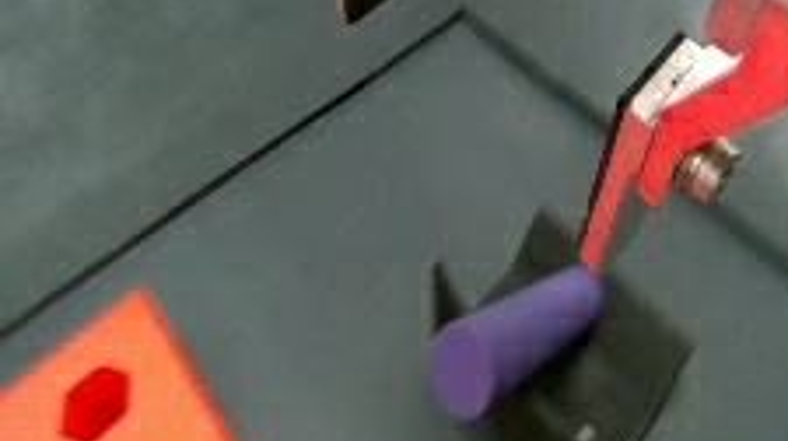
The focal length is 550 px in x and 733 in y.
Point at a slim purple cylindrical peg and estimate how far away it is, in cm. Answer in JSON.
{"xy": [481, 358], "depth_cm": 23.5}
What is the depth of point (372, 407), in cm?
34.8
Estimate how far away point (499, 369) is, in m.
0.238
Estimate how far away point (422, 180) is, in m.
0.451
